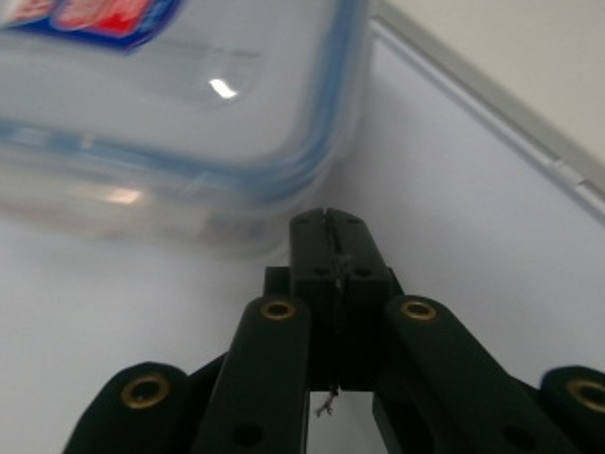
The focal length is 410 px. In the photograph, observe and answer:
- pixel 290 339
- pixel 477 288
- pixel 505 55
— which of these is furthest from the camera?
pixel 505 55

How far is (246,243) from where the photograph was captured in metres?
0.104

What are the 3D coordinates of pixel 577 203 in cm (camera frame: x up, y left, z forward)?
(0.8, -9.0, 13.8)

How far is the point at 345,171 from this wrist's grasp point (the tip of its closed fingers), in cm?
3.3

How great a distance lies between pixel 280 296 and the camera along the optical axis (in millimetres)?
75

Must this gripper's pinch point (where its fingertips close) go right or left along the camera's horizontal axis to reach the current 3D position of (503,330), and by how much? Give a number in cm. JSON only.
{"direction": "right", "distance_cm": 5.2}

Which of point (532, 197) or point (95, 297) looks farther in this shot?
point (532, 197)

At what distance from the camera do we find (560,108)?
0.451 ft

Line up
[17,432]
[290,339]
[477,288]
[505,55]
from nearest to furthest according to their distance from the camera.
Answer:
1. [290,339]
2. [17,432]
3. [477,288]
4. [505,55]

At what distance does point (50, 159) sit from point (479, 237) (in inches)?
5.12

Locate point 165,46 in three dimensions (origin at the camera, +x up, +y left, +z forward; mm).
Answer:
(69, 52, 154)

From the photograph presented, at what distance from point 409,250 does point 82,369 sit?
0.097m

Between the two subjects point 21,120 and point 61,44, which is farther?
point 61,44

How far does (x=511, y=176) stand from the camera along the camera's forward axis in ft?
0.463

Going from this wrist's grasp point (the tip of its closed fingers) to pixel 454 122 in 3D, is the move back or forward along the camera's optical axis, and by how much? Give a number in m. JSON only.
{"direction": "forward", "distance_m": 0.038}

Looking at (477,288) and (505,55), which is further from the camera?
(505,55)

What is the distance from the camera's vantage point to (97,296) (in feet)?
0.369

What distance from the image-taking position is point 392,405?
7.2cm

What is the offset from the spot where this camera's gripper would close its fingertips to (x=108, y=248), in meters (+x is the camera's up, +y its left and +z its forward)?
(0.000, 0.061, 0.007)

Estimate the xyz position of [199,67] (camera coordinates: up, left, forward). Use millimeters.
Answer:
(58, 37, 147)

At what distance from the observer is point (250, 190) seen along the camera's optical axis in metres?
0.107

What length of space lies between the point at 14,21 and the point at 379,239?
0.168 m

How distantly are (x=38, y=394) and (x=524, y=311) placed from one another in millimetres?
132

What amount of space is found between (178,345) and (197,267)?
0.020 meters

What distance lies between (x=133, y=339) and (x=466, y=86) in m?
0.143

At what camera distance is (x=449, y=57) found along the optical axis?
0.504ft

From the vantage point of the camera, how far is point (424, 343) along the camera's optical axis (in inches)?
2.50
